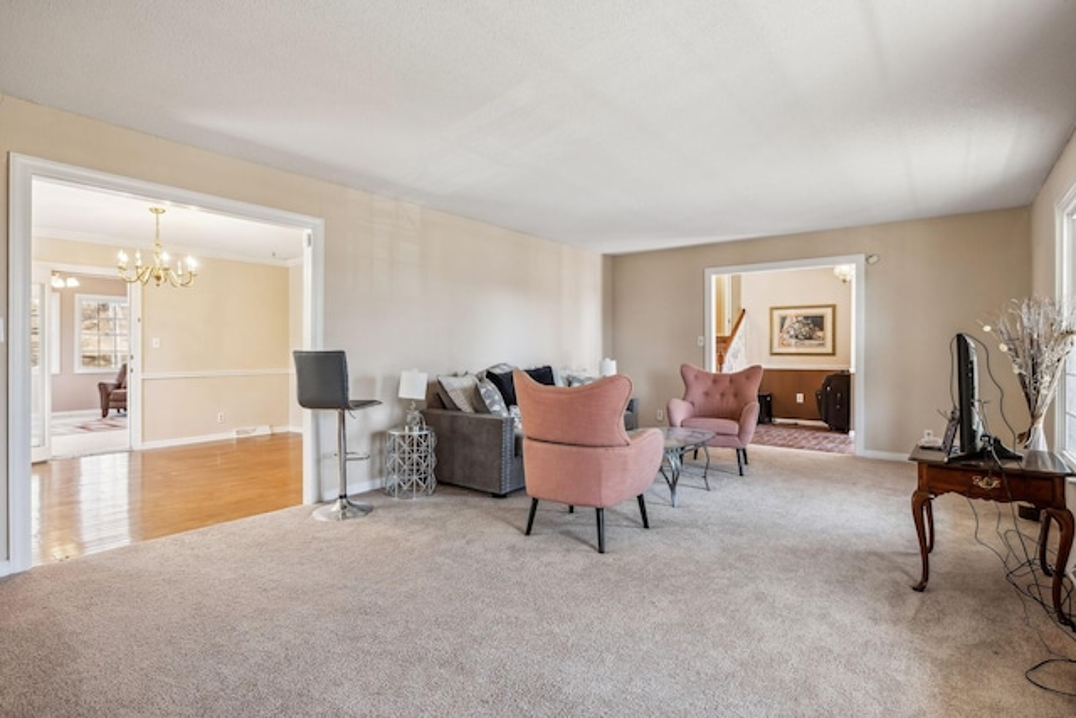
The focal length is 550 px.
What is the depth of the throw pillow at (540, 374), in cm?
569.9
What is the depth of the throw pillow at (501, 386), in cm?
505.5
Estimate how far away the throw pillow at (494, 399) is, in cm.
454.7
